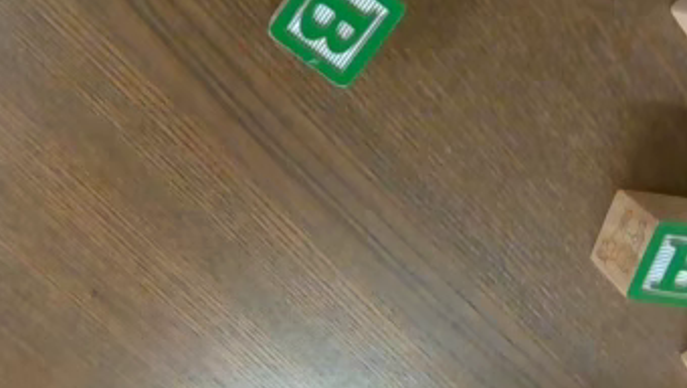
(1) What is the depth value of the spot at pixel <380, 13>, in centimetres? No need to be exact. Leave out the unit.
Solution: 20
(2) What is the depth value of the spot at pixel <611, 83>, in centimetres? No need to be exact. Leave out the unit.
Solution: 24
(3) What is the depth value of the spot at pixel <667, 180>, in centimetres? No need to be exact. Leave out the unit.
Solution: 26
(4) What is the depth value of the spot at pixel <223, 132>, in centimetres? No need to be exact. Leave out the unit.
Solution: 24
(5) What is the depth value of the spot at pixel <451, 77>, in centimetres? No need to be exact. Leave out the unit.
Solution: 24
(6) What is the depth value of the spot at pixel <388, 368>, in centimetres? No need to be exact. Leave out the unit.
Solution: 28
